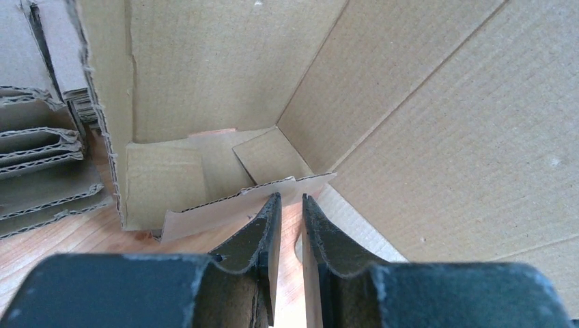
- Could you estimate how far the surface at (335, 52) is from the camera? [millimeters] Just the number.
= 145
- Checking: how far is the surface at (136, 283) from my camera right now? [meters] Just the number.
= 0.032
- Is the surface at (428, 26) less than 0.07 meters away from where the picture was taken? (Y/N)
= N
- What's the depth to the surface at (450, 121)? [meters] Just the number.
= 0.123
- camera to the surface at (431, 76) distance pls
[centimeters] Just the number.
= 12.2
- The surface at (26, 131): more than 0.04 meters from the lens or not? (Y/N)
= Y
